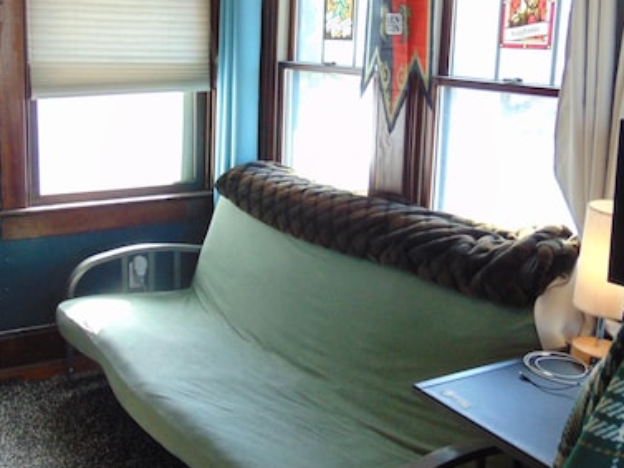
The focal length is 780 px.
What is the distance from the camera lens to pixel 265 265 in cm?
304

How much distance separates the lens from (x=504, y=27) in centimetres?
257

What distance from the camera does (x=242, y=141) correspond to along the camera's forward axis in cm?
360

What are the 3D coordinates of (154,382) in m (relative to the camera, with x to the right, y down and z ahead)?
(-0.51, 0.48, 2.53)

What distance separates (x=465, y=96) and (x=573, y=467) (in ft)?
7.32

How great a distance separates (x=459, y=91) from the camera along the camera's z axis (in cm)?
278

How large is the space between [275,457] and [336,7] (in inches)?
76.3

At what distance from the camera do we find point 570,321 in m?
2.19

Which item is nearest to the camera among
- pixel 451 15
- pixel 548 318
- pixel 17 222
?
pixel 548 318

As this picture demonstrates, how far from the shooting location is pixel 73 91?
11.1ft

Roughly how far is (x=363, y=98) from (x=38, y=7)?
1448 mm

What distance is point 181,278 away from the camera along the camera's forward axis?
12.6ft

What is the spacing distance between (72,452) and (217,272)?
91cm

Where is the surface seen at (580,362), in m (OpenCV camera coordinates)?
(0.67, 0.32, 2.02)

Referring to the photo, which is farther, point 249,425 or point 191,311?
point 191,311

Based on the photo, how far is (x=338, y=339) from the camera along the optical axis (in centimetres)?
265

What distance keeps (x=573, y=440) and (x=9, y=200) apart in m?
3.03

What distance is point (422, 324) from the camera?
2402 millimetres

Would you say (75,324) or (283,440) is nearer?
(283,440)

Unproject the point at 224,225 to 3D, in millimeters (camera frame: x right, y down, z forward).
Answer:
(-381, -37, 3366)

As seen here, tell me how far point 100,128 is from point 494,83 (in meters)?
1.86

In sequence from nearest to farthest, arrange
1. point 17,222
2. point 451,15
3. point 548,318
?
point 548,318, point 451,15, point 17,222
